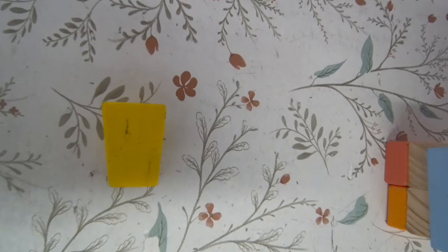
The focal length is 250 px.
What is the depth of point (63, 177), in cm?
14.8
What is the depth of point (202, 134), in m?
0.166
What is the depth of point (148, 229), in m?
0.157
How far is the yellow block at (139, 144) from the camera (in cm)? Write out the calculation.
Physical size ≈ 2.9 cm
Opposite edges: (105, 144), (162, 144)
Size in the image = 162 - 105 = 57 px
Distance = focal length * physical size / size in the image = 250 * 2.9 / 57 = 12.7 cm
